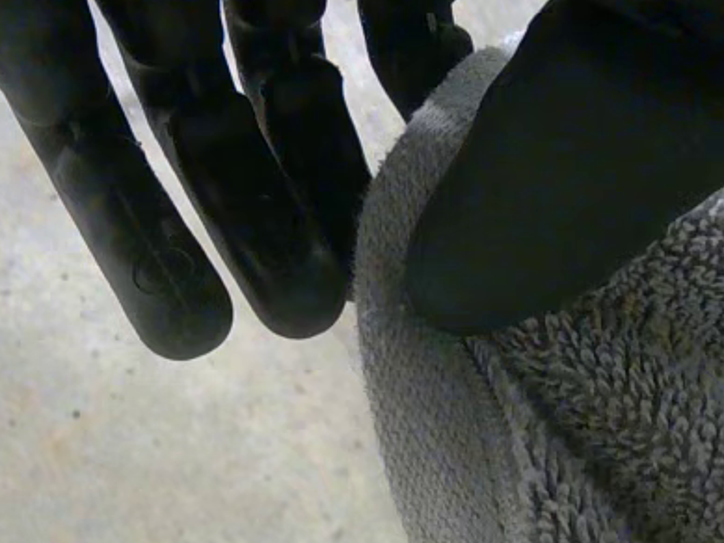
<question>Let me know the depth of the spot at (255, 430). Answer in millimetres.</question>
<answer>725 millimetres.</answer>
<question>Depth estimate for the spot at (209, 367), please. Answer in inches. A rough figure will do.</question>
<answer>30 inches.</answer>
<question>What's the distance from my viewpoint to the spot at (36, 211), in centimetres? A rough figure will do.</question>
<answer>83 centimetres.</answer>
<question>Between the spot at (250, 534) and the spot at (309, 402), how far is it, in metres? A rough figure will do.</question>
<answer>0.14 metres.</answer>
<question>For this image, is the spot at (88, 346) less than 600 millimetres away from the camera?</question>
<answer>Nope.</answer>
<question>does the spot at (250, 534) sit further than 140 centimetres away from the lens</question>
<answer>Nope.</answer>
